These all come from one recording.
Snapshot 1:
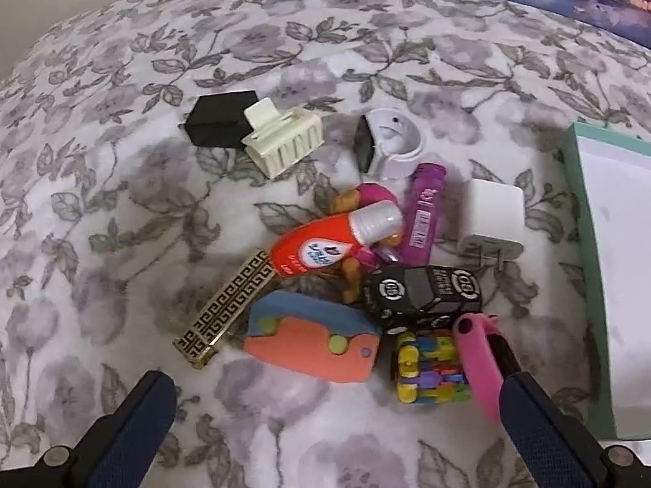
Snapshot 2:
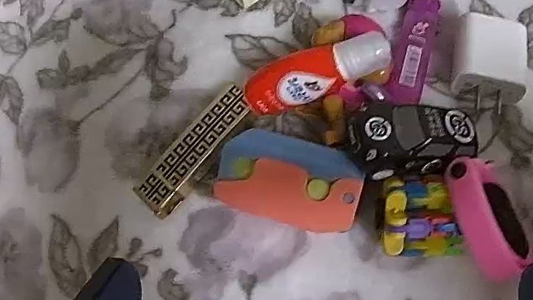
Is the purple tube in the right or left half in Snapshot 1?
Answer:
right
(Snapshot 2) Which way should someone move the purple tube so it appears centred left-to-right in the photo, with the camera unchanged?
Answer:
left
